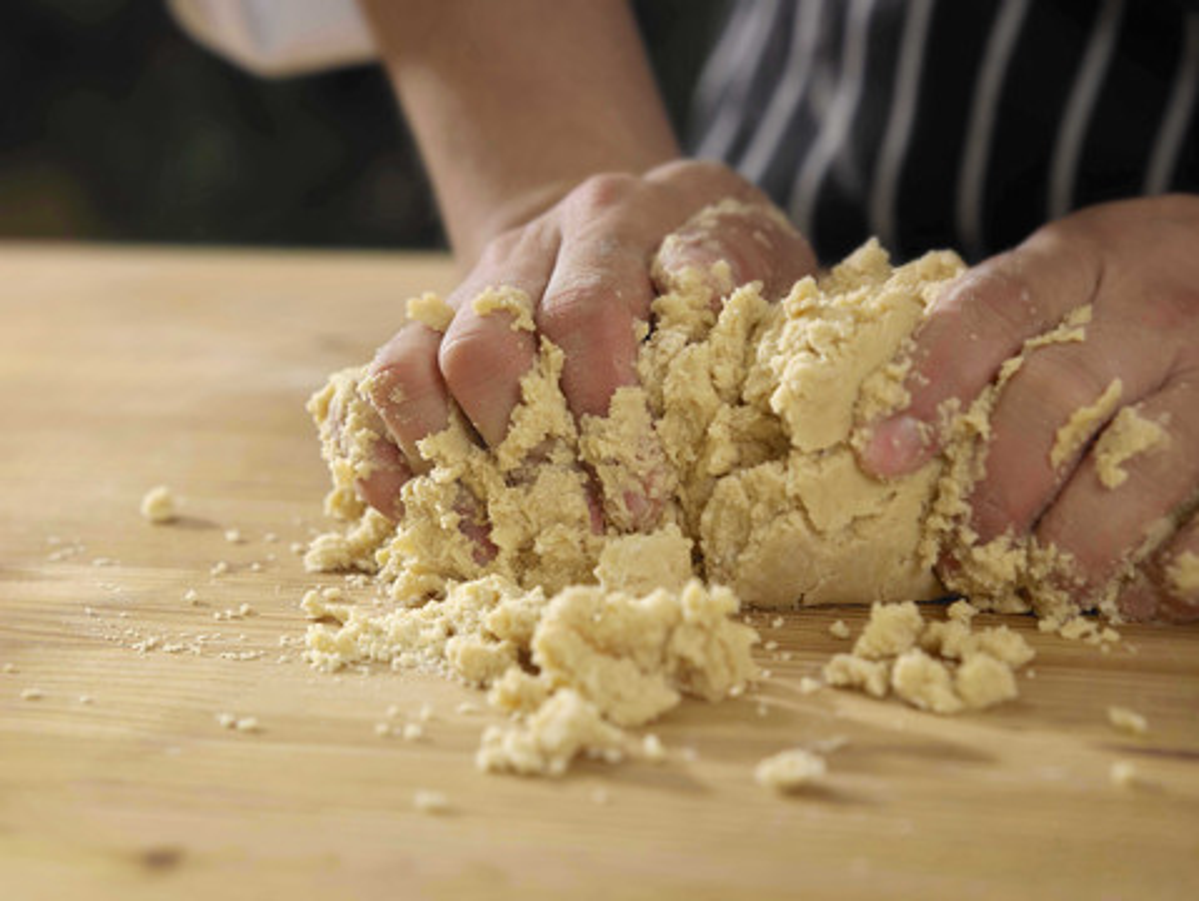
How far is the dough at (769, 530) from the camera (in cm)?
53.1
